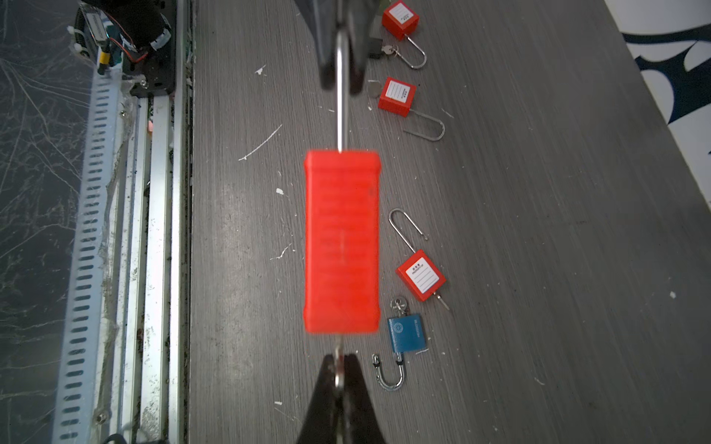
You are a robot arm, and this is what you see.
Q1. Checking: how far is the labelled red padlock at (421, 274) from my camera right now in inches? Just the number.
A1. 11.6

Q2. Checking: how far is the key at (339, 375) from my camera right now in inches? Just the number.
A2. 3.1

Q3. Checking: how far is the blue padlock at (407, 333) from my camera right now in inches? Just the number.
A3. 11.2

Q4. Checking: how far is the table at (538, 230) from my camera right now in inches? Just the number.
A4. 13.1

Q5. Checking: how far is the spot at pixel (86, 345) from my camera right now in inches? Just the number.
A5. 11.1

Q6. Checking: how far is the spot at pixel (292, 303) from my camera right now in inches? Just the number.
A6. 11.9

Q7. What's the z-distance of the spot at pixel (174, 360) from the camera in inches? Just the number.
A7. 11.1

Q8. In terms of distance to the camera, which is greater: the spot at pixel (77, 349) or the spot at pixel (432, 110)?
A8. spot at pixel (432, 110)

